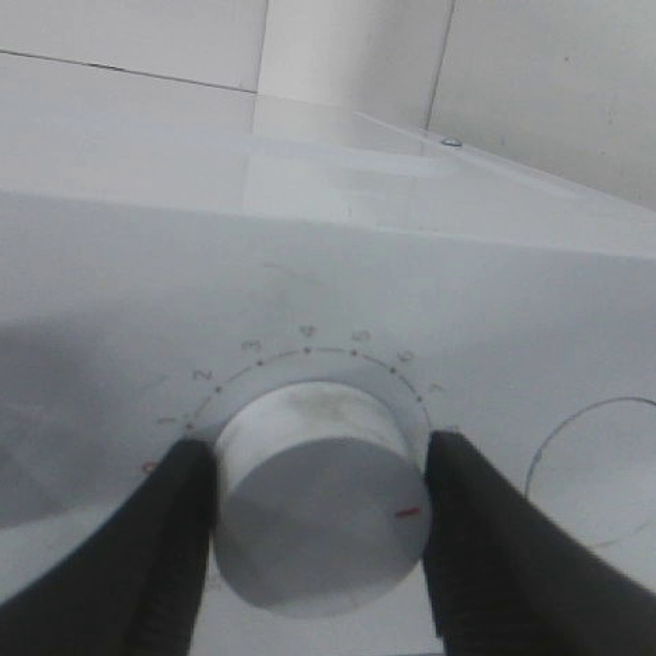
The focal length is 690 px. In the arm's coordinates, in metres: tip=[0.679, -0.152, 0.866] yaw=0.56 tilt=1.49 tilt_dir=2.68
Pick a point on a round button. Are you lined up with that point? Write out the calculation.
Round button: pixel (599, 467)
Spot straight below the gripper: (309, 489)
Error right in the image ≈ -0.001 m
Error up in the image ≈ 0.009 m
Image right, in the arm's axes = (cos(yaw), sin(yaw)) = (cos(0.56), sin(0.56)) = (0.847, 0.531)
Image up, in the arm's axes = (-sin(yaw), cos(yaw)) = (-0.531, 0.847)
Move = error right · image right + error up · image up = -0.001 · (0.847, 0.531) + 0.009 · (-0.531, 0.847) = (-0.006, 0.007) m
New position = tip + move = (0.679, -0.152) + (-0.006, 0.007) = (0.673, -0.145) m
Distance to move = √((-0.006)² + 0.007²) = 0.009 m
Lined up (within 0.02 m)? 0.009 < 0.02, so yes
